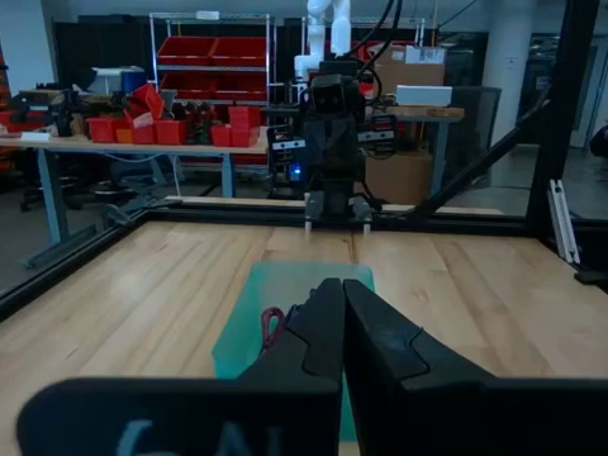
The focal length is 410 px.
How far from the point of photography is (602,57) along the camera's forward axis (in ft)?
15.95

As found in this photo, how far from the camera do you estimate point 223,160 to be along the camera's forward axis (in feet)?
7.92

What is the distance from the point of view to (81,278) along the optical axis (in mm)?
557

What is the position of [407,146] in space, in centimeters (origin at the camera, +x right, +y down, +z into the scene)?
(62.6, -49.5, 248.4)

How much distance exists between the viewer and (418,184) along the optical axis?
7.779 ft

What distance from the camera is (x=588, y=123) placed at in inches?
199.22

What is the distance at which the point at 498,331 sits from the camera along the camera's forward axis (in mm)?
452

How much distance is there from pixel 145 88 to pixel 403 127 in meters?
1.53

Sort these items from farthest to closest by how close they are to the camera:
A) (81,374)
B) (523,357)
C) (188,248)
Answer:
(188,248), (523,357), (81,374)

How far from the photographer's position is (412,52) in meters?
2.47

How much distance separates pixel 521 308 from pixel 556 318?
0.128 ft

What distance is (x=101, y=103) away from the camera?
261.3 cm

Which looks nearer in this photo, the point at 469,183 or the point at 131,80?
the point at 469,183

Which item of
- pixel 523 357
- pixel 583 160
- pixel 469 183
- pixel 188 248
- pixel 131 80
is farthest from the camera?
pixel 583 160

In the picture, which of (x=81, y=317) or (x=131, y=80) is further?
(x=131, y=80)

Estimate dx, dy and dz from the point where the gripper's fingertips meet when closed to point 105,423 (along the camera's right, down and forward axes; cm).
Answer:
(-2.8, -0.4, -7.5)

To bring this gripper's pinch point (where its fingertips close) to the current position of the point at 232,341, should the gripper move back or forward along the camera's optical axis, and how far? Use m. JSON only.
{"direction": "forward", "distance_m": 0.259}

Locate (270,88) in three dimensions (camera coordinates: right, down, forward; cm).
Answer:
(-29.9, -124.6, 366.5)

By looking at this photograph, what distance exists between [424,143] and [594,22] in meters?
1.97

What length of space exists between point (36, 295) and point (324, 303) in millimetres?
537

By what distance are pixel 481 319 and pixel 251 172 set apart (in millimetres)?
3979

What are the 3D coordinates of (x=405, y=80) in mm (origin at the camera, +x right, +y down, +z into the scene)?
(609, -882, 2445)

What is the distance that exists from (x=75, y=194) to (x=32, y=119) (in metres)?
1.21

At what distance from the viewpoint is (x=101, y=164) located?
363.3 centimetres

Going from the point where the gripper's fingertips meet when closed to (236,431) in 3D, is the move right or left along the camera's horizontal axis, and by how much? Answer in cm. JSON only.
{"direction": "left", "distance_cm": 1.7}

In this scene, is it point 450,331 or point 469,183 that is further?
point 469,183

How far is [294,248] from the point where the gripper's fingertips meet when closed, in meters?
0.56
